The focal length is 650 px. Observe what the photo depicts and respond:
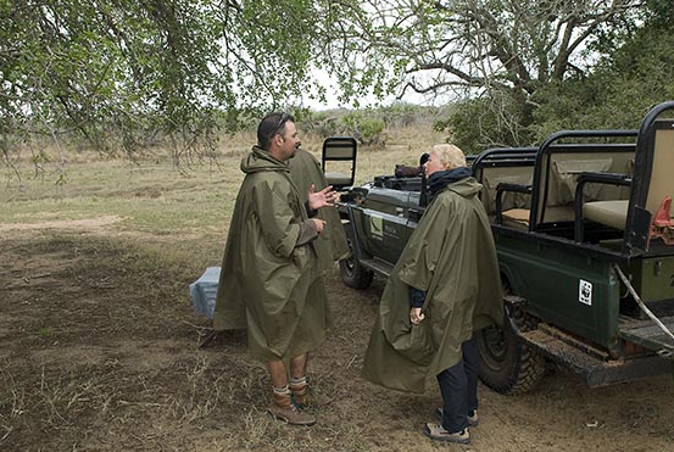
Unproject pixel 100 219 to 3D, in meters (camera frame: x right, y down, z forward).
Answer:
(-4.74, -0.13, 13.28)

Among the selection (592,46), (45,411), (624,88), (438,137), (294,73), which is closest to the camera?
(45,411)

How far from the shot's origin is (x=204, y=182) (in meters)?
21.0

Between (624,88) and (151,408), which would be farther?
(624,88)

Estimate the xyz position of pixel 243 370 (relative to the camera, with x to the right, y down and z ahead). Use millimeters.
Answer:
(-685, 1061, 4839)

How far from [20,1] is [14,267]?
4.82m

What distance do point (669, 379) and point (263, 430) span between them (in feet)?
9.65

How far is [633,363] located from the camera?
3422 millimetres

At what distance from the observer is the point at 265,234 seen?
12.1 feet

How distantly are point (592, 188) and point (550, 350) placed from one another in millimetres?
1279

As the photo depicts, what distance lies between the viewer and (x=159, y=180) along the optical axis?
21.6 metres

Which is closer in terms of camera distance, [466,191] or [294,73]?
[466,191]

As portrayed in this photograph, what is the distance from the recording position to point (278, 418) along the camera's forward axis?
400cm

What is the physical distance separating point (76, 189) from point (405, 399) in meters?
17.3

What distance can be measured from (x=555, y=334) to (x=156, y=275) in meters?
5.28

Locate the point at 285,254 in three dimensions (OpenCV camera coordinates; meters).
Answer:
(-0.29, 0.16, 3.67)

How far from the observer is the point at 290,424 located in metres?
3.94

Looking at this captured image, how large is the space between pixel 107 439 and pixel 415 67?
856 centimetres

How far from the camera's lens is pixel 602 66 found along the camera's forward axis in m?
14.4

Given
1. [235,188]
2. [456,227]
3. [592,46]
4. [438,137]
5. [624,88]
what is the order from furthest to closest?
[438,137] → [235,188] → [592,46] → [624,88] → [456,227]

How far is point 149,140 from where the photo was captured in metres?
6.41

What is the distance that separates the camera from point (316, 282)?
3963 mm

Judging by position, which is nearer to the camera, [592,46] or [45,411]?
[45,411]
